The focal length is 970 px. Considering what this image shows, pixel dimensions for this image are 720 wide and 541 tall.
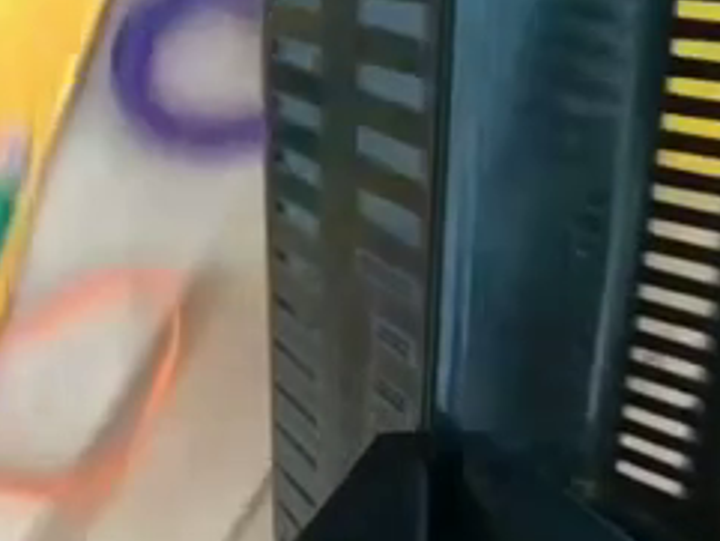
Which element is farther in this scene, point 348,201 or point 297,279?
point 297,279

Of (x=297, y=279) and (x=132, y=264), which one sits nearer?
(x=297, y=279)

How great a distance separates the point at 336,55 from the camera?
0.12 m

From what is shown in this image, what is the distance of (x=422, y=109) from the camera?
103 millimetres

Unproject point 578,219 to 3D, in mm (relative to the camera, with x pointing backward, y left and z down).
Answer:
(-203, -45, -10)

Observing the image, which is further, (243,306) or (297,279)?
(243,306)

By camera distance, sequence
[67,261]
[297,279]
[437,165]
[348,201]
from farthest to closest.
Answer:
[67,261] > [297,279] > [348,201] > [437,165]

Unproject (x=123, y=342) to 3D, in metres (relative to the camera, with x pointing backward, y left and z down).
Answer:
(-0.256, 0.062, 0.019)

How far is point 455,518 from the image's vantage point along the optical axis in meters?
0.10

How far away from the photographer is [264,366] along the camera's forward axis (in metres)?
0.27

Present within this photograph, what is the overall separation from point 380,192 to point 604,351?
109 millimetres

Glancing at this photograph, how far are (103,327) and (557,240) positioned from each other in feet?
0.40

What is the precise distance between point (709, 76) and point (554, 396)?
73 millimetres

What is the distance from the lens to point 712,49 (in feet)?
0.60

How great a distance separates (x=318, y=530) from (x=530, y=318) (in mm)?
133

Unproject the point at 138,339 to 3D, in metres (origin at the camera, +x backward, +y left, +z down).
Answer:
(-0.257, 0.058, 0.018)

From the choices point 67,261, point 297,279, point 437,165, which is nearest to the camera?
point 437,165

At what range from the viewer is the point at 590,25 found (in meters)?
0.19

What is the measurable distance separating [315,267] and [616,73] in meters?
0.09

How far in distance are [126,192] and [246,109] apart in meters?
0.04

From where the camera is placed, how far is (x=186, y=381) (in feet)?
0.85

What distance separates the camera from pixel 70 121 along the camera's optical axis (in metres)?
0.26

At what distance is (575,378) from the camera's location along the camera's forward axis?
21.0 centimetres
